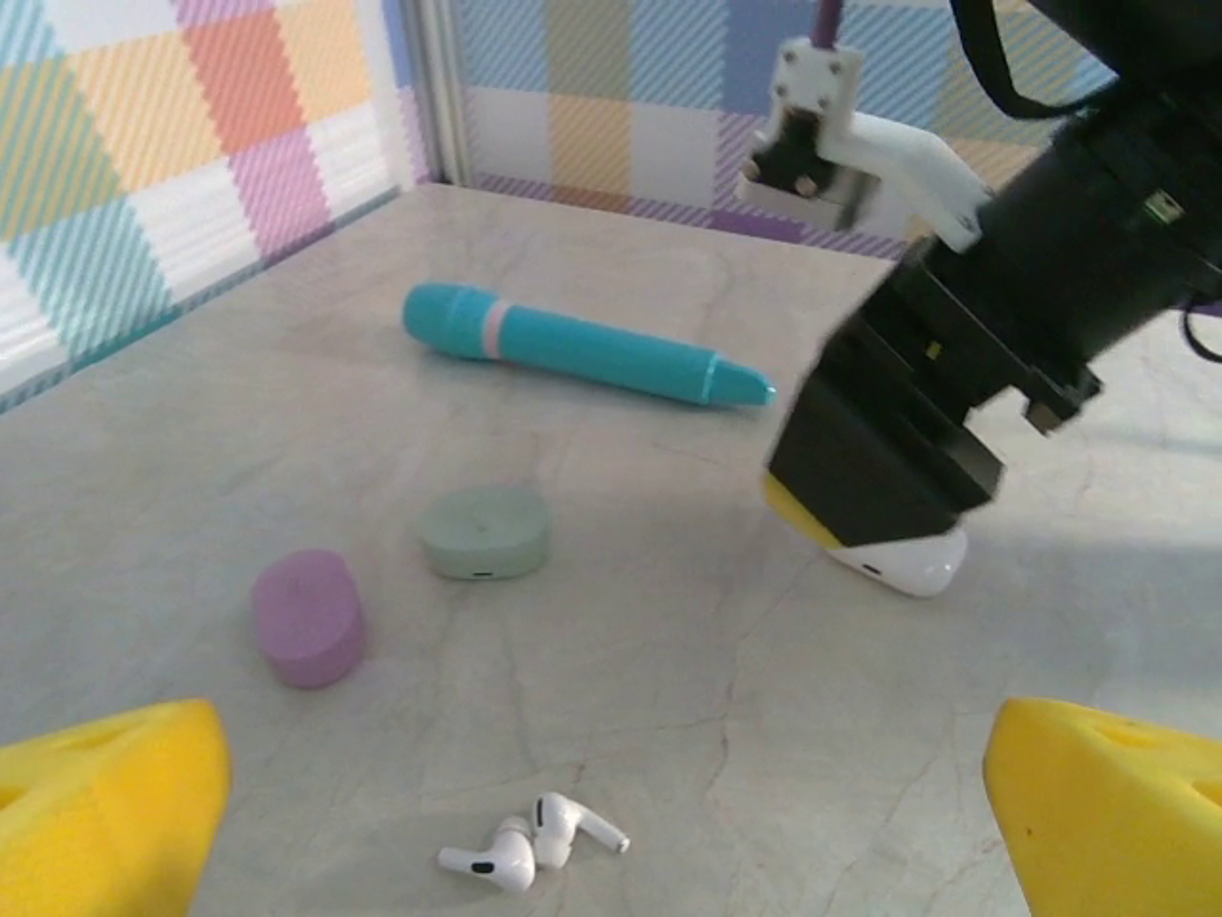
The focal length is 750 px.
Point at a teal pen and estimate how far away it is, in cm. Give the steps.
Pixel: (468, 323)
Edges: (403, 309), (770, 383)
Apparent size = √((770 − 403)² + (383 − 309)²) = 374 px
Actual size ≈ 23.1 cm
Distance from the camera = focal length × actual size / apparent size = 750 × 23.1 / 374 = 46.3 cm
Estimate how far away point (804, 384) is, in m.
0.213
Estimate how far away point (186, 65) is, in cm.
53.5
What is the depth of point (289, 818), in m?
0.259
